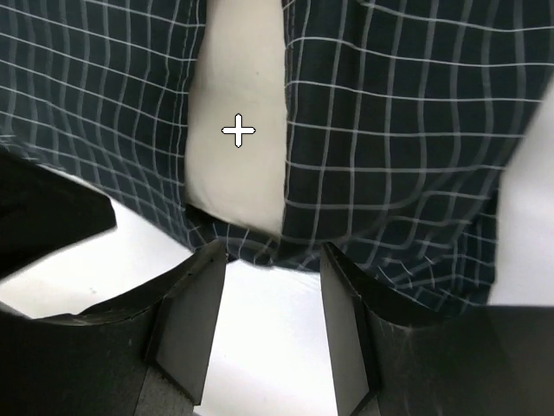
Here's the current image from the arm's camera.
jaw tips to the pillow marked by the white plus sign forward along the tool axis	6.6 cm
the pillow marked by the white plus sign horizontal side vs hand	Left
